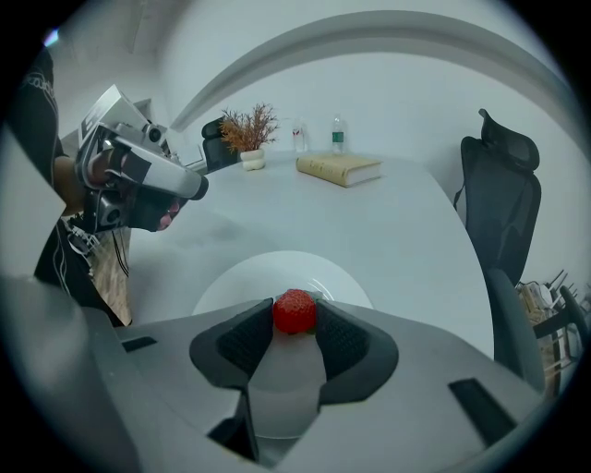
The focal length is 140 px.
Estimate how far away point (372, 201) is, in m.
0.246
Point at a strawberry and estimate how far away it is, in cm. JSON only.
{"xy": [294, 311], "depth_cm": 8.0}
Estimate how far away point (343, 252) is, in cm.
15.7
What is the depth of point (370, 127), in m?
0.577
